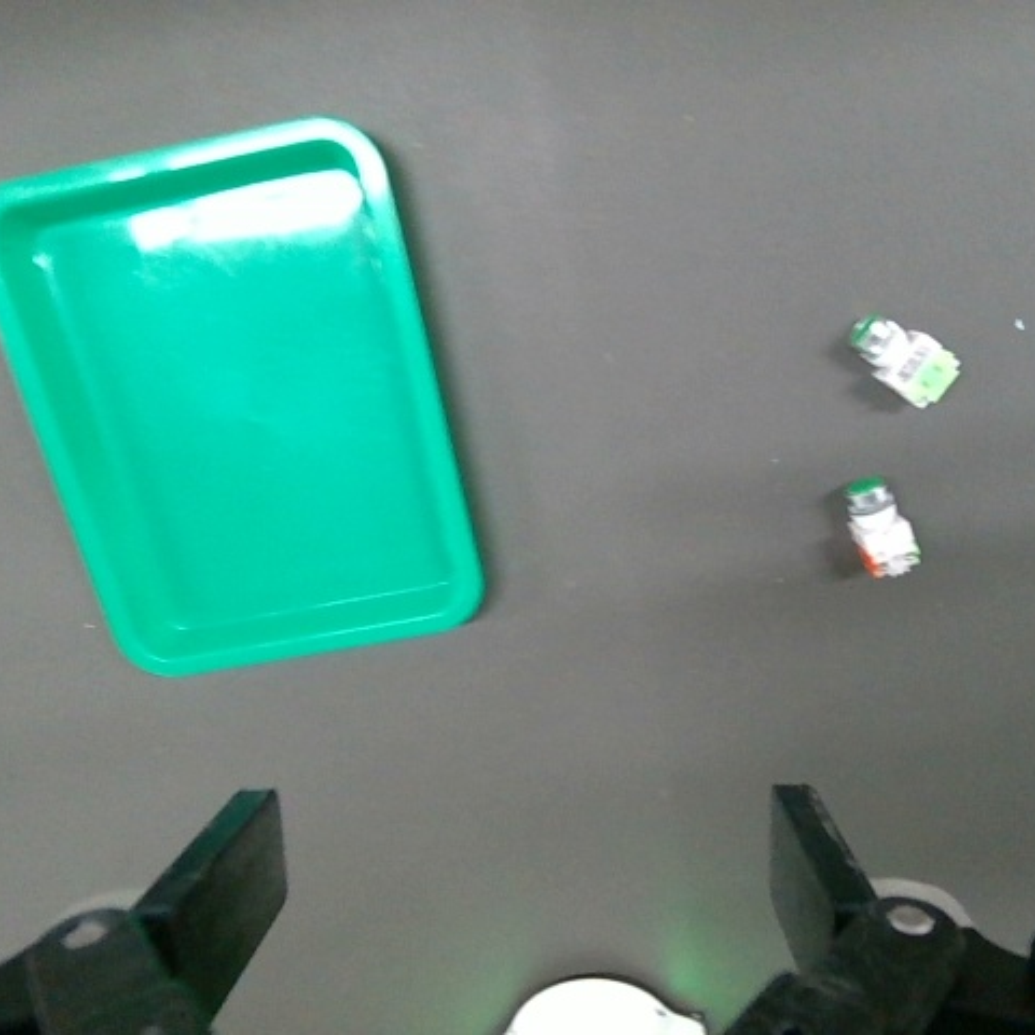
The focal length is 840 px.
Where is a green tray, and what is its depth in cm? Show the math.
Pixel: (203, 302)
Edges: (163, 150), (283, 655)
Size in the image = √((283 - 163)² + (655 - 150)²) = 519 px
True size ≈ 33.3 cm
Depth = focal length · true size / size in the image = 840 · 33.3 / 519 = 53.9 cm
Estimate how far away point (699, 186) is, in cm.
52.0
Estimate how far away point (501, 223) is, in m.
0.527
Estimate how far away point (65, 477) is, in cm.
54.8
